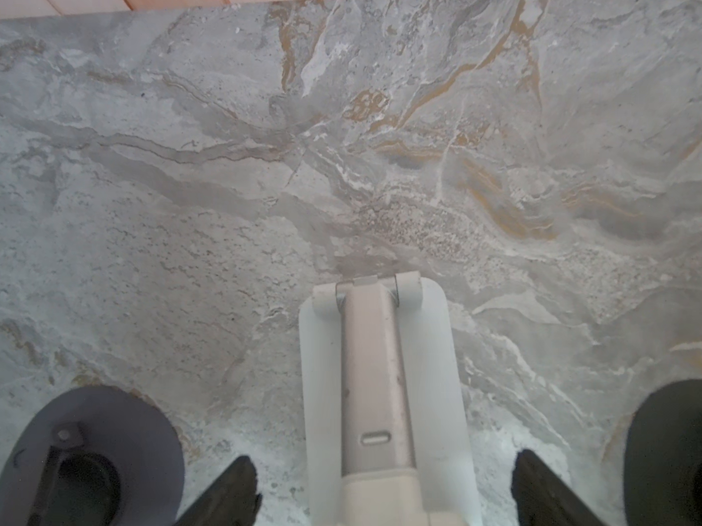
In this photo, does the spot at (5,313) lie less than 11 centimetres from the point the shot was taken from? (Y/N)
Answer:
N
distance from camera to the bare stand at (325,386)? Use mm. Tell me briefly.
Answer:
Measured from the camera, the bare stand at (325,386) is 149 millimetres away.
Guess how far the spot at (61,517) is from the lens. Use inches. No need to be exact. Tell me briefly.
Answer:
The range from the camera to the spot at (61,517) is 6 inches.
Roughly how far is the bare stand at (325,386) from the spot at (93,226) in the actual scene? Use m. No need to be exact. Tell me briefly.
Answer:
The straight-line distance between the bare stand at (325,386) and the spot at (93,226) is 0.15 metres.
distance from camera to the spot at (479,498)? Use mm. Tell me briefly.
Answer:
The distance between the lens and the spot at (479,498) is 127 millimetres.
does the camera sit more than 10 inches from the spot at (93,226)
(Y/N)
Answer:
N
